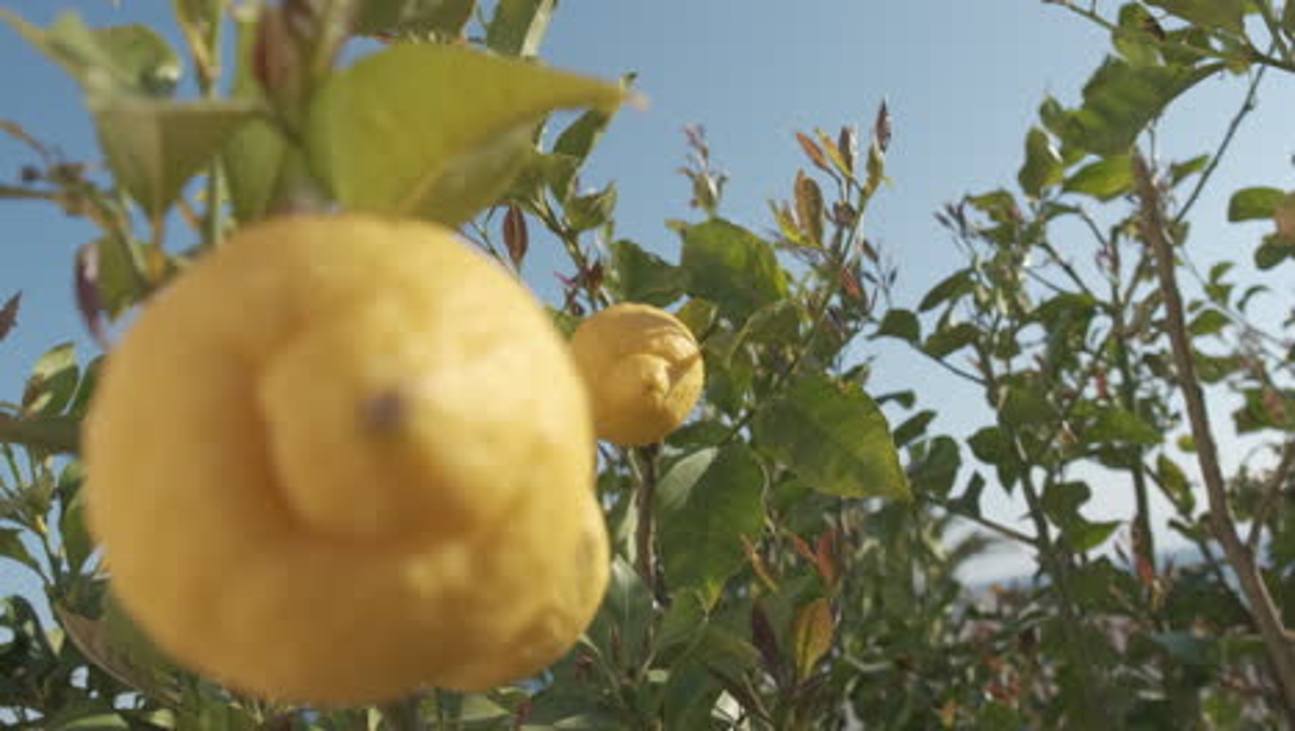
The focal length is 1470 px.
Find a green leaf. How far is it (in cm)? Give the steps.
Position in the image: (435, 128)
Opposite edges: (311, 153), (621, 89)
Size in pixels = sqrt((621 - 311)^2 + (153 - 89)^2) = 317 px
Actual size ≈ 5.0 cm
Depth = focal length * actual size / size in pixels = 1470 * 5.0 / 317 = 23.2 cm
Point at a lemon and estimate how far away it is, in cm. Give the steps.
Position in the image: (350, 466)
Opposite edges: (106, 372), (604, 571)
Size in pixels = sqrt((604 - 106)^2 + (571 - 372)^2) = 536 px
Actual size ≈ 7.5 cm
Depth = focal length * actual size / size in pixels = 1470 * 7.5 / 536 = 20.6 cm
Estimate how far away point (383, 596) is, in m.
0.207
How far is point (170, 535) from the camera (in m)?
0.202
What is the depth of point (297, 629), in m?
0.206
